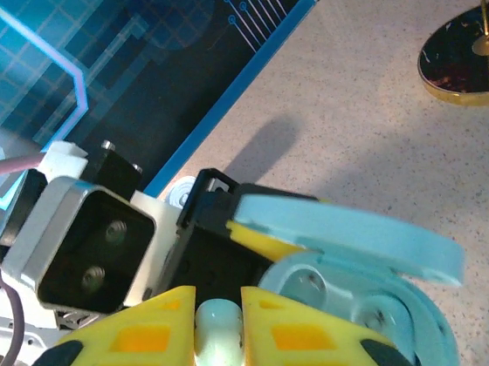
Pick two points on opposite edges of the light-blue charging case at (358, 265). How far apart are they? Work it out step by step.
True span ~ 5.8 cm
Edges: (241, 199), (439, 310)
Apparent span = sqrt((439 - 241)**2 + (310 - 199)**2) = 227 px
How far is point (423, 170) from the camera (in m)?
0.398
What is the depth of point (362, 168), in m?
0.449
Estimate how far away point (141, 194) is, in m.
0.160
